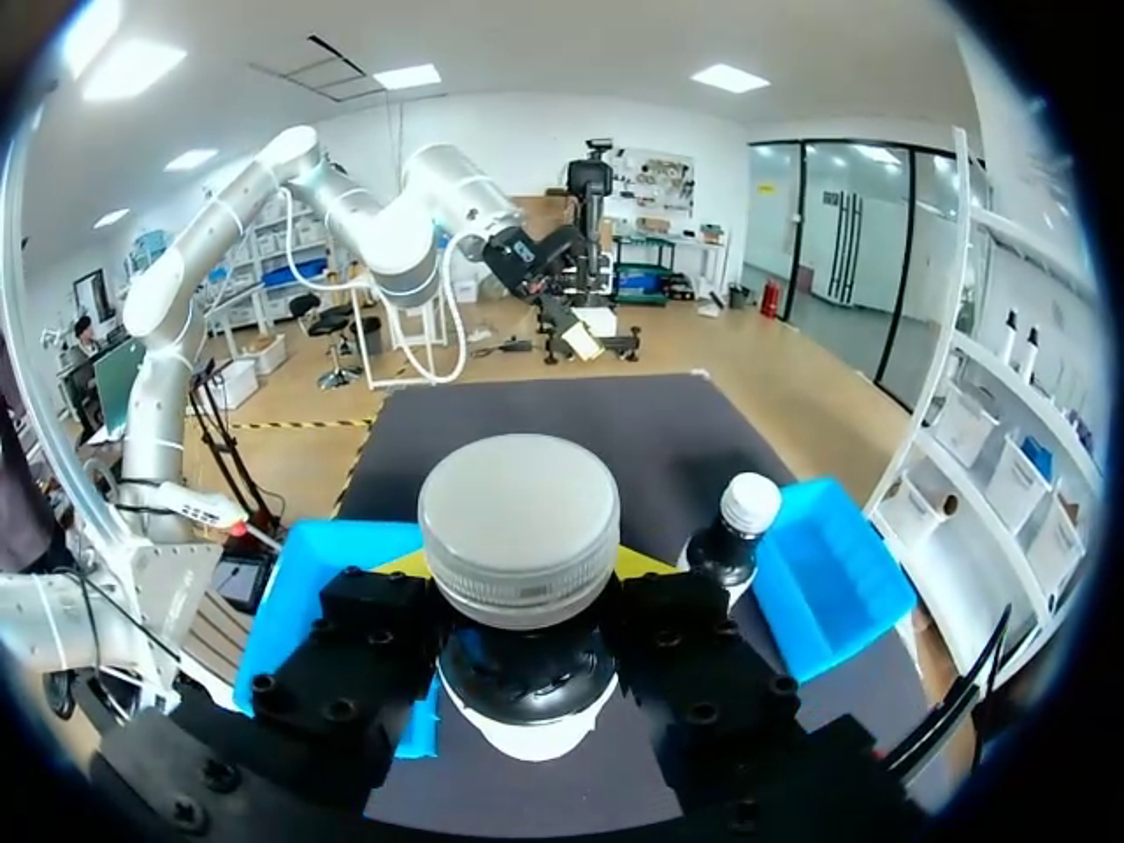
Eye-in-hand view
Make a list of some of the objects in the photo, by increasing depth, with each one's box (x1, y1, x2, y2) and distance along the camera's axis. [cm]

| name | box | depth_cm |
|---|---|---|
| blue plastic bin | [234, 520, 439, 759] | 33.3 |
| white storage bin | [211, 358, 258, 409] | 195.1 |
| office chair | [290, 293, 362, 390] | 219.4 |
| white storage bin | [242, 334, 286, 376] | 243.2 |
| white storage bin | [258, 232, 283, 256] | 310.6 |
| white storage bin | [293, 218, 325, 246] | 312.8 |
| blue plastic bin | [262, 258, 327, 288] | 331.7 |
| white shelf rack | [227, 200, 335, 328] | 337.8 |
| red fire extinguisher | [760, 279, 782, 320] | 366.3 |

